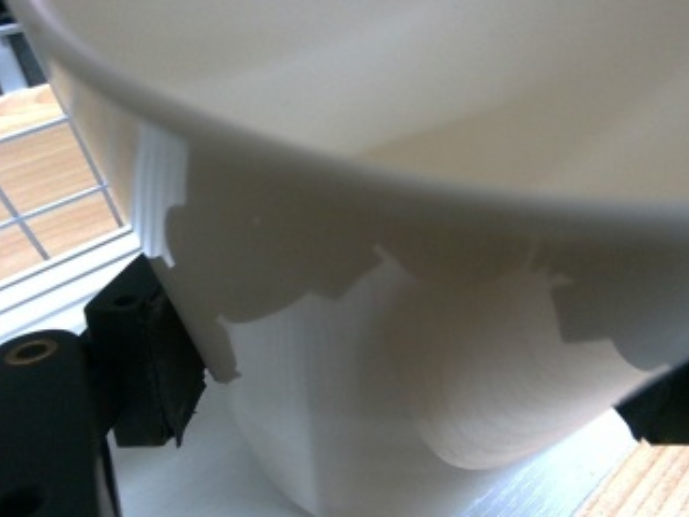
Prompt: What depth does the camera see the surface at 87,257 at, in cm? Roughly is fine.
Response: 16cm

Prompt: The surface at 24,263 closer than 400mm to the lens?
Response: yes

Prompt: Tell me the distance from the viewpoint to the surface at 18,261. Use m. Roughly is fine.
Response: 0.17m

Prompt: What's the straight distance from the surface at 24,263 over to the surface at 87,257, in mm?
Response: 33mm

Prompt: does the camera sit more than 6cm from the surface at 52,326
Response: yes

